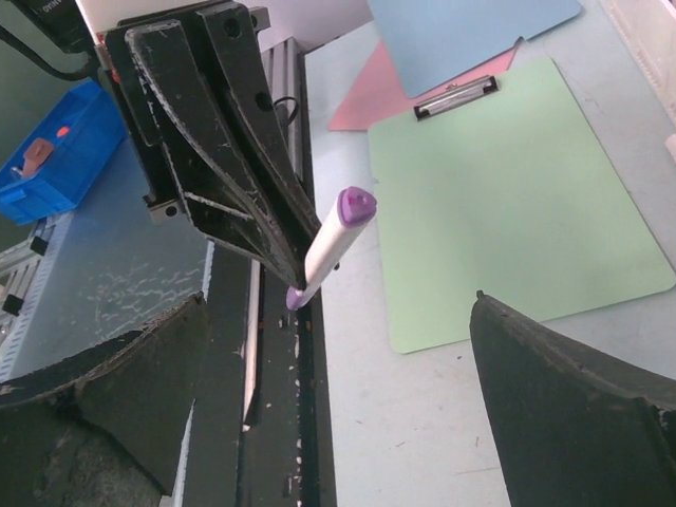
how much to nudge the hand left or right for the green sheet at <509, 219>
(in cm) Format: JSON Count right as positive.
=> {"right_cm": 15.2}
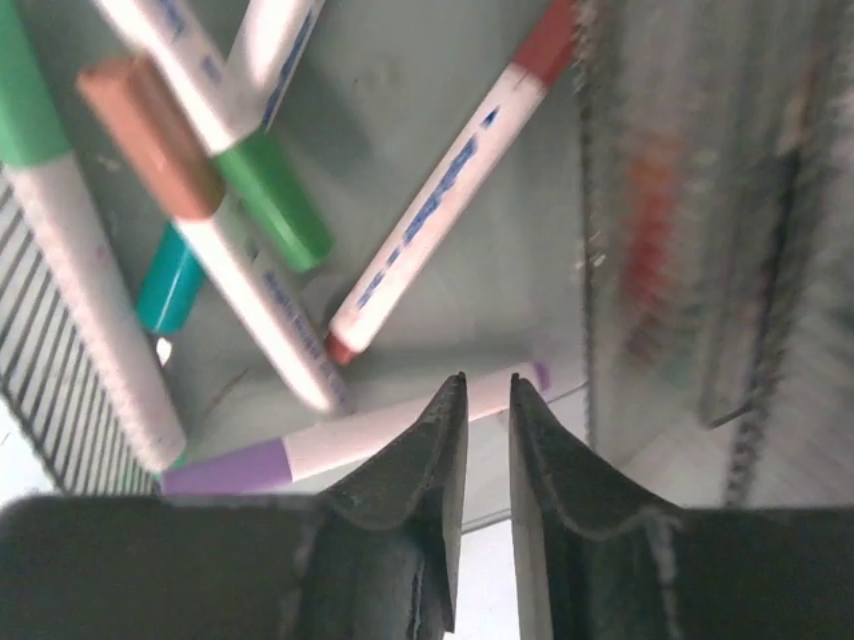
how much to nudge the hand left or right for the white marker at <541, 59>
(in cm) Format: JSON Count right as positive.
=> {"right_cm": 1.4}
